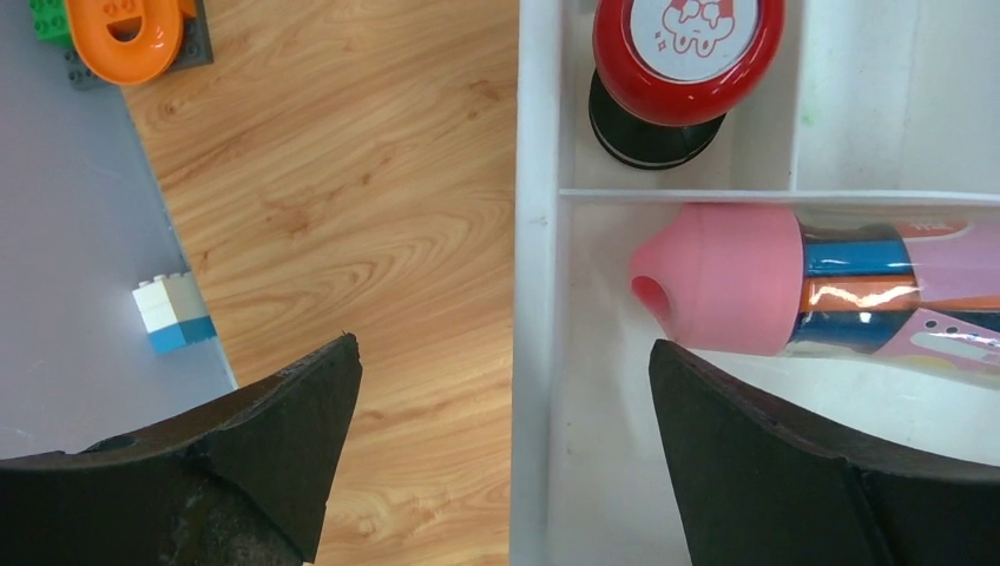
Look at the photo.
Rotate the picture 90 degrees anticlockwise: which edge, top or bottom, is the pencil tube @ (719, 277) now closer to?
Top
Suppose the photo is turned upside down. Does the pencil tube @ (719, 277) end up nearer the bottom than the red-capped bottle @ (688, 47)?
No
